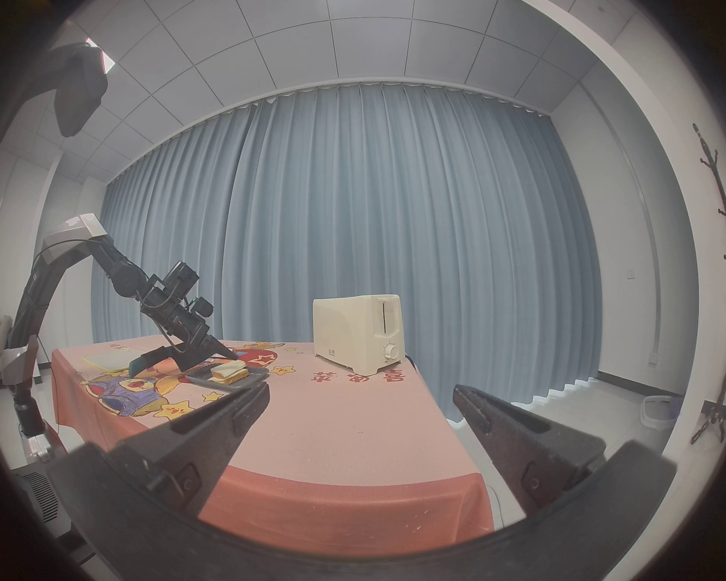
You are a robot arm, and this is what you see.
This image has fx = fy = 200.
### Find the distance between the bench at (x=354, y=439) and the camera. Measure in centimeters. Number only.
18.6

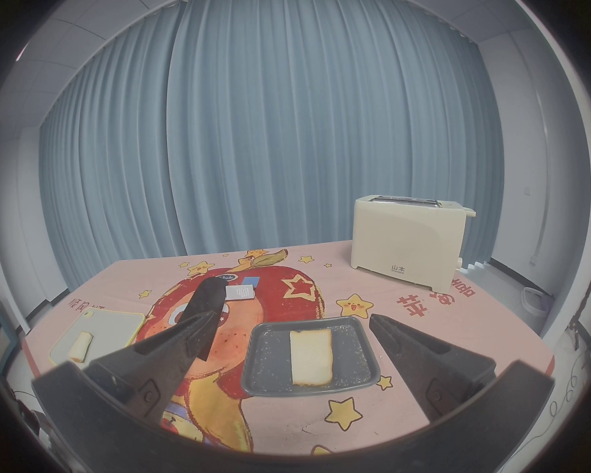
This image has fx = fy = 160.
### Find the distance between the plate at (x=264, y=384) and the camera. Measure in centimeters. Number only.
14.2

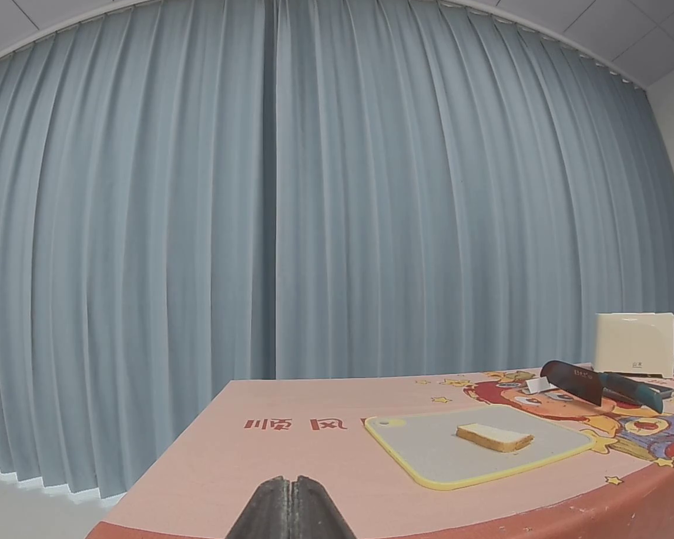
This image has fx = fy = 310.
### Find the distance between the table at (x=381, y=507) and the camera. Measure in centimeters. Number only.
19.6

